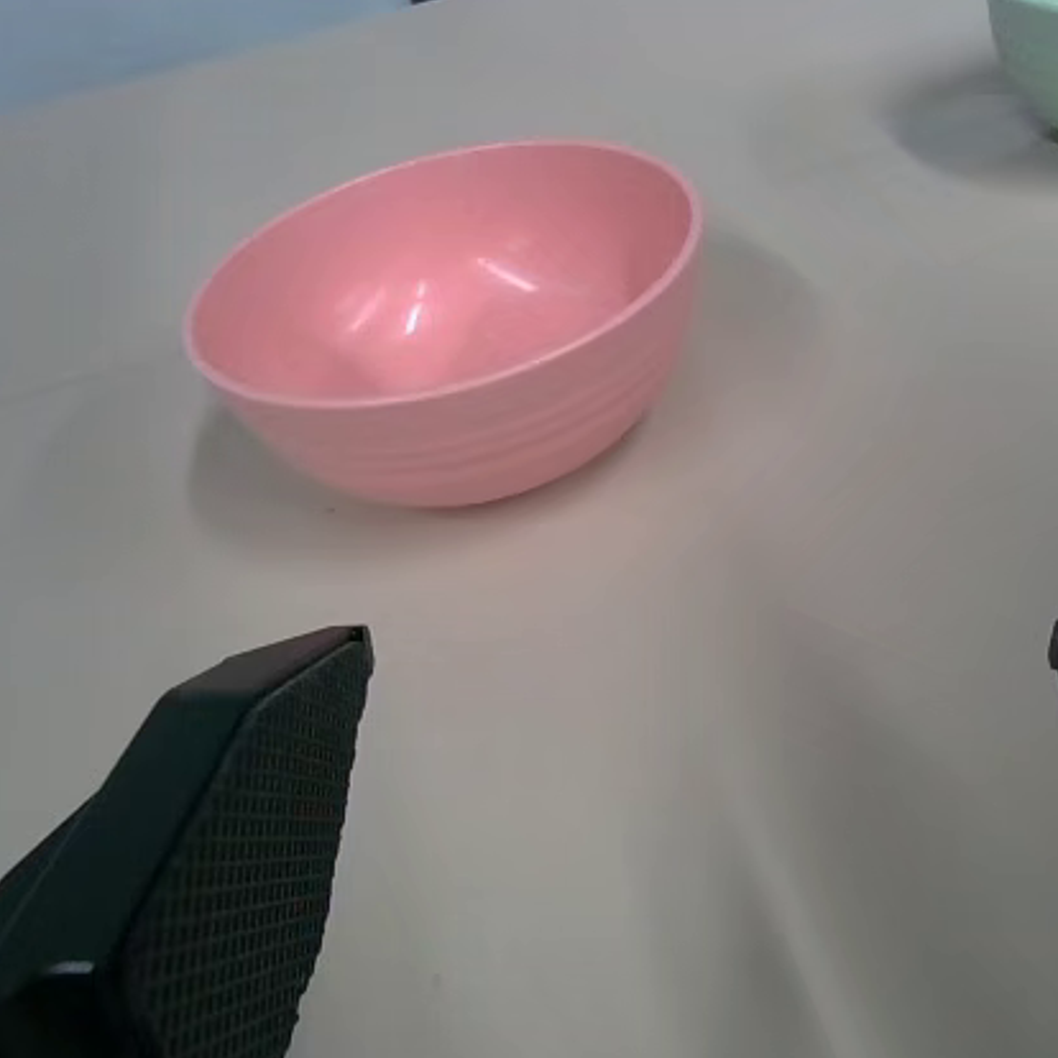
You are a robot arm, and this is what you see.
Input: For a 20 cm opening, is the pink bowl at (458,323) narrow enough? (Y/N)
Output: Y
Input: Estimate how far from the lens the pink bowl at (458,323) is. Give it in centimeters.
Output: 31.7 cm
